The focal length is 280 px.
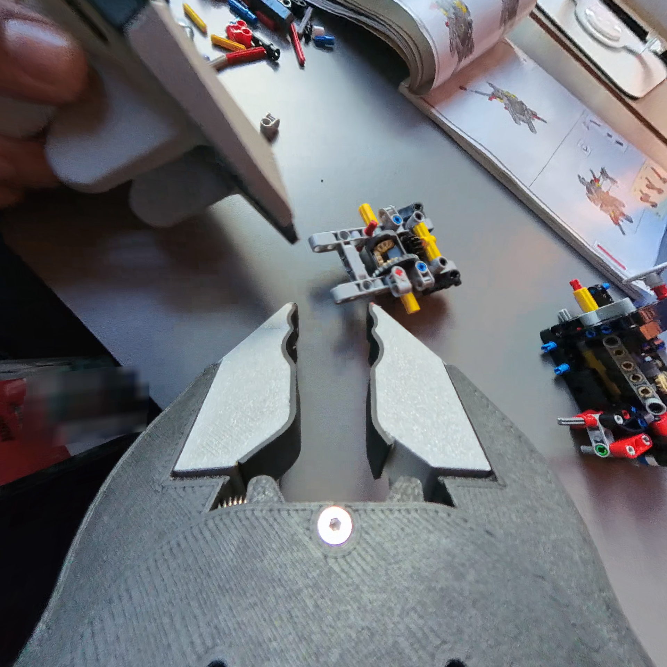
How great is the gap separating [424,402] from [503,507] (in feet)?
0.095

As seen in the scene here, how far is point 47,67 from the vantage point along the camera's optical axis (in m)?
0.081

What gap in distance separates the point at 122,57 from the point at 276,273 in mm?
95

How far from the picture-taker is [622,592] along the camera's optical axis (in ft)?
0.506

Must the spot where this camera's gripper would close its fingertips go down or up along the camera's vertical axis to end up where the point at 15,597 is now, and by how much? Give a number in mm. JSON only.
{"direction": "down", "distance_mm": 122}

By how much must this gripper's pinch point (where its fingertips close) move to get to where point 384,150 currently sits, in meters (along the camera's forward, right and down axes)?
(0.059, 0.039, -0.124)

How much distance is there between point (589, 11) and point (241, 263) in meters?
0.611

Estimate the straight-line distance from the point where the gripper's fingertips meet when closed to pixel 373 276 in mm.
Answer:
28

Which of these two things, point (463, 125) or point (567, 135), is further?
point (567, 135)

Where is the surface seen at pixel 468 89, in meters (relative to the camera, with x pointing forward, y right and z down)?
(0.256, 0.123, -0.223)

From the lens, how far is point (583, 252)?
9.22 inches

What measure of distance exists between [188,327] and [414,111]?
251 millimetres

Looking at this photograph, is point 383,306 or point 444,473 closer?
point 444,473

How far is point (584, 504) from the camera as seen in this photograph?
0.165 meters

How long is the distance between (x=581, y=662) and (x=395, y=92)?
12.50 inches

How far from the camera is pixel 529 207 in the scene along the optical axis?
0.236 metres

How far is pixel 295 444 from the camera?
7.5 cm

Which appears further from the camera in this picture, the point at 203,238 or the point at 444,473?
the point at 203,238

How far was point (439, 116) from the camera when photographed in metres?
0.235

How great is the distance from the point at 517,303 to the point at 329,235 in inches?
5.74

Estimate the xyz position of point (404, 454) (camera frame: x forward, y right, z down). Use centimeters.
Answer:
(6.7, 1.7, 2.9)

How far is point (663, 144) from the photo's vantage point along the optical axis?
1.120 feet

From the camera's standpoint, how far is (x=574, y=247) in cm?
23.6

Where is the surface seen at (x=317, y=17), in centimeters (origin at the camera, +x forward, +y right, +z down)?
(23.8, -1.4, -26.9)

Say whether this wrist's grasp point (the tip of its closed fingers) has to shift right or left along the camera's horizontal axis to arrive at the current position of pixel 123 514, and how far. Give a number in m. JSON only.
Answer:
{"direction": "left", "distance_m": 0.040}

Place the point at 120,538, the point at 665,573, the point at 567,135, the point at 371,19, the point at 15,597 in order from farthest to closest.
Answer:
the point at 567,135 > the point at 371,19 > the point at 665,573 > the point at 15,597 > the point at 120,538

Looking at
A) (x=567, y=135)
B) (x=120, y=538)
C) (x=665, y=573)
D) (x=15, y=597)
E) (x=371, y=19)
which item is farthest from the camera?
(x=567, y=135)
